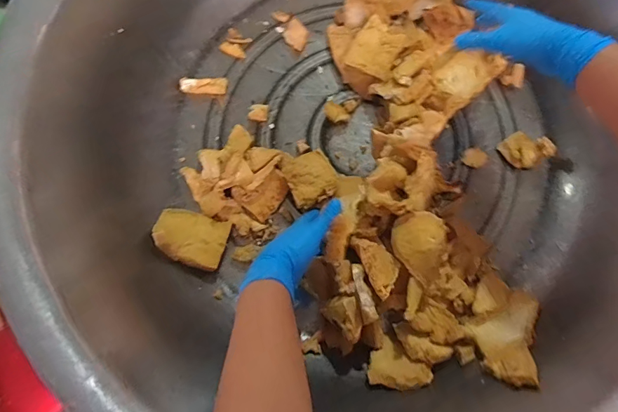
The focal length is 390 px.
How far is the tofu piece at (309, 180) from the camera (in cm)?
52.8
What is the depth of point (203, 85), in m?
0.555
